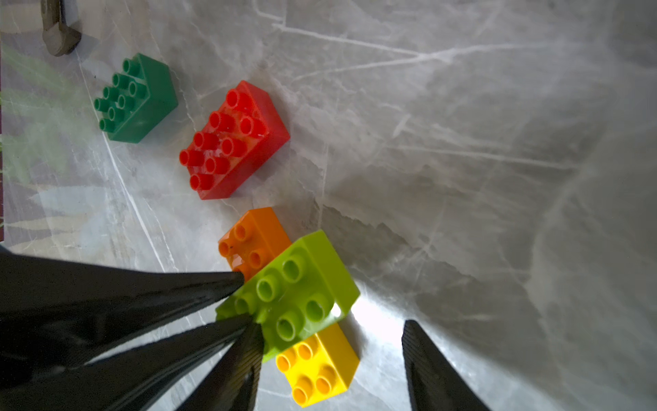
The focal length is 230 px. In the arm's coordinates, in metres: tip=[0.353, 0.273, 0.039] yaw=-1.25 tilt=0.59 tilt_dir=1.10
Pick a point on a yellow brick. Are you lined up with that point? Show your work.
Yellow brick: at (320, 374)
Where the gripper would land: (353, 302)
Gap right in the image: about -0.009 m
Gap up in the image: about -0.025 m
Image right, in the arm's axes = (cos(yaw), sin(yaw)) = (cos(-1.25), sin(-1.25)) = (0.315, -0.949)
Image up, in the arm's axes = (-sin(yaw), cos(yaw)) = (0.949, 0.315)
Move = gap right * image right + gap up * image up = -0.009 * (0.315, -0.949) + (-0.025) * (0.949, 0.315) = (-0.027, 0.001) m
Goal = tip + move = (0.353, 0.273) + (-0.027, 0.001) = (0.326, 0.274) m
Length of the move = sqrt((-0.027)^2 + 0.001^2) = 0.027 m
Lined up (within 0.02 m)? 0.027 >= 0.02, so no
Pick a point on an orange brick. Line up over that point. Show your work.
Orange brick: at (256, 231)
Where the gripper would land: (353, 302)
Gap right in the image: about -0.048 m
Gap up in the image: about 0.035 m
Image right, in the arm's axes = (cos(yaw), sin(yaw)) = (cos(-1.25), sin(-1.25)) = (0.315, -0.949)
Image up, in the arm's axes = (-sin(yaw), cos(yaw)) = (0.949, 0.315)
Move = gap right * image right + gap up * image up = -0.048 * (0.315, -0.949) + 0.035 * (0.949, 0.315) = (0.018, 0.057) m
Goal = tip + move = (0.353, 0.273) + (0.018, 0.057) = (0.371, 0.330) m
Length of the move = sqrt(0.018^2 + 0.057^2) = 0.060 m
Lined up to begin with (within 0.02 m)? 0.060 >= 0.02, so no
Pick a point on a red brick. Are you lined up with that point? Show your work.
Red brick: at (234, 139)
Where the gripper would land: (353, 302)
Gap right in the image: about -0.060 m
Gap up in the image: about 0.081 m
Image right, in the arm's axes = (cos(yaw), sin(yaw)) = (cos(-1.25), sin(-1.25)) = (0.315, -0.949)
Image up, in the arm's axes = (-sin(yaw), cos(yaw)) = (0.949, 0.315)
Move = gap right * image right + gap up * image up = -0.060 * (0.315, -0.949) + 0.081 * (0.949, 0.315) = (0.058, 0.082) m
Goal = tip + move = (0.353, 0.273) + (0.058, 0.082) = (0.411, 0.355) m
Length of the move = sqrt(0.058^2 + 0.082^2) = 0.100 m
Lined up (within 0.02 m)? 0.100 >= 0.02, so no
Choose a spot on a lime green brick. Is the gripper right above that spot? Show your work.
Lime green brick: at (302, 285)
Where the gripper would land: (353, 302)
Gap right in the image: about -0.009 m
Gap up in the image: about 0.022 m
Image right, in the arm's axes = (cos(yaw), sin(yaw)) = (cos(-1.25), sin(-1.25)) = (0.315, -0.949)
Image up, in the arm's axes = (-sin(yaw), cos(yaw)) = (0.949, 0.315)
Move = gap right * image right + gap up * image up = -0.009 * (0.315, -0.949) + 0.022 * (0.949, 0.315) = (0.018, 0.015) m
Goal = tip + move = (0.353, 0.273) + (0.018, 0.015) = (0.371, 0.288) m
Length of the move = sqrt(0.018^2 + 0.015^2) = 0.023 m
Lined up (within 0.02 m)? 0.023 >= 0.02, so no
